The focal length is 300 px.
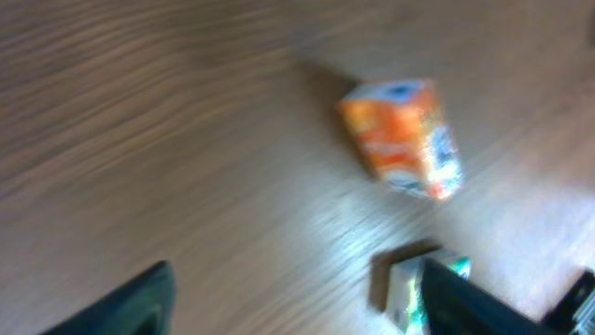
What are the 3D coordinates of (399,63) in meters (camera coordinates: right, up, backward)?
(0.071, 0.072, -0.210)

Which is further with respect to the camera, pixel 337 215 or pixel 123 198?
pixel 337 215

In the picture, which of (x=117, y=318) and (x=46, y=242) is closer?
(x=117, y=318)

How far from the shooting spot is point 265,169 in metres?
0.18

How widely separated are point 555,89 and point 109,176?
16.21 inches

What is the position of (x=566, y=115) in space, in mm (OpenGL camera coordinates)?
(306, 59, -341)

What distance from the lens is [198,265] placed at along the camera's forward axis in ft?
0.57

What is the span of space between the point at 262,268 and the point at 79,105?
0.434 feet

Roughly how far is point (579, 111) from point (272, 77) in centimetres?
39.4

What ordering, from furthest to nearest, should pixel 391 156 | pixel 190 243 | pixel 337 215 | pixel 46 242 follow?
pixel 337 215
pixel 391 156
pixel 190 243
pixel 46 242

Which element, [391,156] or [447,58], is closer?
[391,156]

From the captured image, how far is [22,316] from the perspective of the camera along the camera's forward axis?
0.455ft

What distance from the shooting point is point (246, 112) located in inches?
6.60

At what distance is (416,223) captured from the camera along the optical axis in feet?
0.84

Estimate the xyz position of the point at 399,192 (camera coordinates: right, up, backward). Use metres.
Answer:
(0.080, -0.020, -0.238)

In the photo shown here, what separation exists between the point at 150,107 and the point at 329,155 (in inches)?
4.26

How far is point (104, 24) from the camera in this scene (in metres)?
0.13

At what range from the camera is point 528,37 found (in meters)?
0.28

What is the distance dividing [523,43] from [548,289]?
1.183ft

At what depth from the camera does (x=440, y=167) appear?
17.3 centimetres

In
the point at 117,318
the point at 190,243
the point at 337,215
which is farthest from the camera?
the point at 337,215

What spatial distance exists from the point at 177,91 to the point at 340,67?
9.8cm

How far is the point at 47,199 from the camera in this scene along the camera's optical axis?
13.4 cm
